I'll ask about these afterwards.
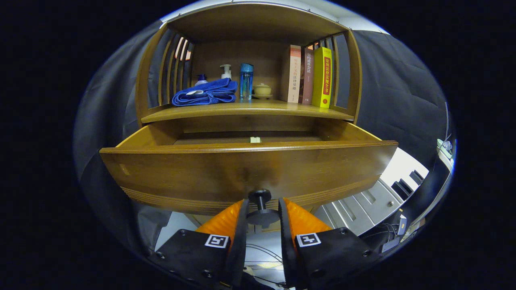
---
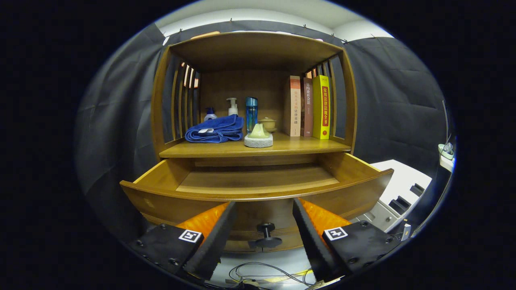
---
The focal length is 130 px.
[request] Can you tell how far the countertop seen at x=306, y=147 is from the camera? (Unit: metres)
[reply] 0.324 m
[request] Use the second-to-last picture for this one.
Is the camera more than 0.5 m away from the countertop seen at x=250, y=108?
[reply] nope
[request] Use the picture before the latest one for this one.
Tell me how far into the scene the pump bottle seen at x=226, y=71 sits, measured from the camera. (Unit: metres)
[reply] 0.440 m
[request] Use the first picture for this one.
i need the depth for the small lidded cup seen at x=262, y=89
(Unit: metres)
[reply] 0.461 m
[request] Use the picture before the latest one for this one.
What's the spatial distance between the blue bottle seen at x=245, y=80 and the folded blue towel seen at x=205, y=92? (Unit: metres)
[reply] 0.237 m
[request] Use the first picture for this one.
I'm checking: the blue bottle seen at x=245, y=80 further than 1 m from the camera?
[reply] nope
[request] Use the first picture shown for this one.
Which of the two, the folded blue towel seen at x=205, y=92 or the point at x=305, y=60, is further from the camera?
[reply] the point at x=305, y=60
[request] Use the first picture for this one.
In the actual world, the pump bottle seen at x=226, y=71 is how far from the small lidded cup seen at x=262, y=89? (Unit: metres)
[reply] 0.187 m
